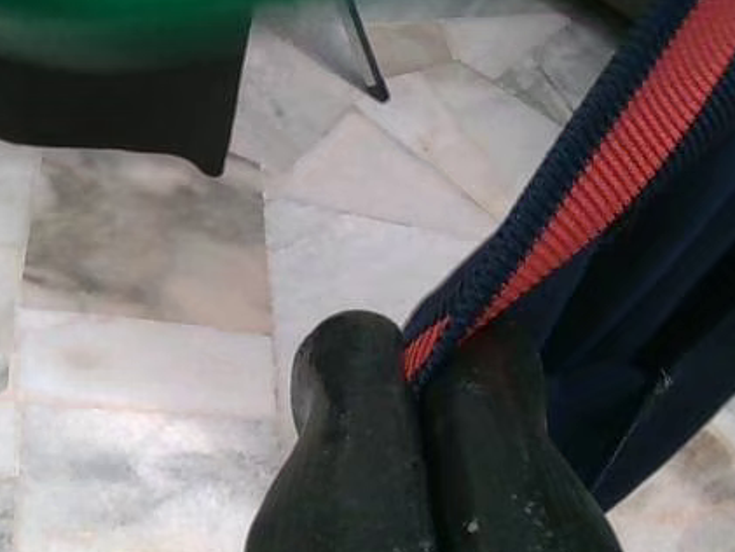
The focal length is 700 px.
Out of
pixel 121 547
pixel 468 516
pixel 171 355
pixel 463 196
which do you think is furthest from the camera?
pixel 463 196

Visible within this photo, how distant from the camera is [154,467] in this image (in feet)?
2.496

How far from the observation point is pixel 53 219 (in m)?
0.926

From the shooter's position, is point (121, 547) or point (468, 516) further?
point (121, 547)

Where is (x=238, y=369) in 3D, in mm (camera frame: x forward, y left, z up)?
(847, 159, -116)

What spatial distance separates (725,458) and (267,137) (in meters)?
0.780

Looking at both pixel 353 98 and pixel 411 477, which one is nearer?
pixel 411 477

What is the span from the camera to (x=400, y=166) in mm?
1090

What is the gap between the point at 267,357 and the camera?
863mm

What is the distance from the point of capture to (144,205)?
96.4 centimetres

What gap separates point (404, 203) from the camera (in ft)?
3.434

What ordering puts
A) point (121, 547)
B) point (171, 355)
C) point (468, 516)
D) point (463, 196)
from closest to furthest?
1. point (468, 516)
2. point (121, 547)
3. point (171, 355)
4. point (463, 196)

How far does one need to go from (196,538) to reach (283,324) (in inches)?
11.31

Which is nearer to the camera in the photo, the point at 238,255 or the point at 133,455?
the point at 133,455

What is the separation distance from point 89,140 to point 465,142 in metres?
0.572

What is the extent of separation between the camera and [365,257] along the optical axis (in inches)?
38.50

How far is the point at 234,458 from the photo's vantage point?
78.3 centimetres

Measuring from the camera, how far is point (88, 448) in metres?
0.759

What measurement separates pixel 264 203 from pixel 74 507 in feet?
1.568

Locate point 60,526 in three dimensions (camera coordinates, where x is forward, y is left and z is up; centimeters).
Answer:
(70.7, 32.5, -26.5)

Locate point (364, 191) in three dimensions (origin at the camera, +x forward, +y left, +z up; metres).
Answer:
(1.048, 0.006, 0.123)

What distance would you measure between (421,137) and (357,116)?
0.356 ft

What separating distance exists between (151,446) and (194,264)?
0.256 meters
